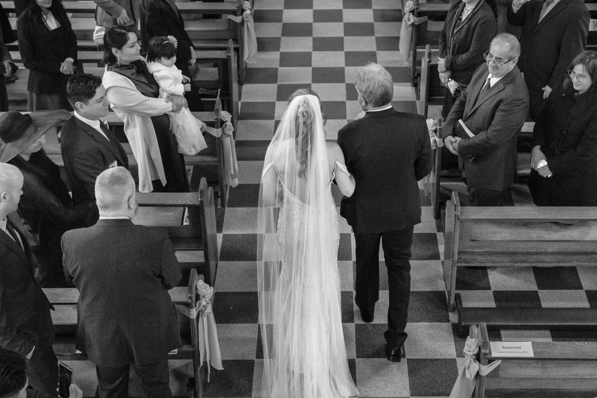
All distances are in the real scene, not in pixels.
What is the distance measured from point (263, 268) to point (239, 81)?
11.1 feet

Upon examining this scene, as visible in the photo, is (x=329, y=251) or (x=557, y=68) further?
(x=557, y=68)

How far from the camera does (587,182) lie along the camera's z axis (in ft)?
17.7

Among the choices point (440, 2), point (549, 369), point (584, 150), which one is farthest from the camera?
point (440, 2)

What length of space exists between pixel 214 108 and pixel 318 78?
74.2 inches

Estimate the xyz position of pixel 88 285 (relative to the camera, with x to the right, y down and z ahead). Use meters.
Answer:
(-0.96, 0.39, 3.99)

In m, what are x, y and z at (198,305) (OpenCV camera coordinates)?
(-0.54, 0.57, 4.70)

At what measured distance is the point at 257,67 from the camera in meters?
8.16

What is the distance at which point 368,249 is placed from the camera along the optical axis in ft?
16.3

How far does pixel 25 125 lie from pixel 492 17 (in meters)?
3.17

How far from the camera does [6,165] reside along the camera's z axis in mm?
3932

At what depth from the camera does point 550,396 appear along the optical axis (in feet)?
14.4

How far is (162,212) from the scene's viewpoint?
5.42 metres

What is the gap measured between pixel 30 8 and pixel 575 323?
4.16 metres

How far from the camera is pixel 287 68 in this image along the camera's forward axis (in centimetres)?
812

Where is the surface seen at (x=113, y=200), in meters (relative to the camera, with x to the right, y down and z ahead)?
(-0.82, 0.00, 3.86)

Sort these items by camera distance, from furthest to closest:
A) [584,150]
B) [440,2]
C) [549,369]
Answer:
[440,2], [584,150], [549,369]

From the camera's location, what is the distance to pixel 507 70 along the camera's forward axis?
502 centimetres

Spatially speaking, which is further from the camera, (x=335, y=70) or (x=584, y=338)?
(x=335, y=70)

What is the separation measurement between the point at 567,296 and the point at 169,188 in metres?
2.75

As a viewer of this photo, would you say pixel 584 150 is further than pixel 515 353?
Yes

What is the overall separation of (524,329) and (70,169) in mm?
2896

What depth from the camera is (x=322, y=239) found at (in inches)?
175
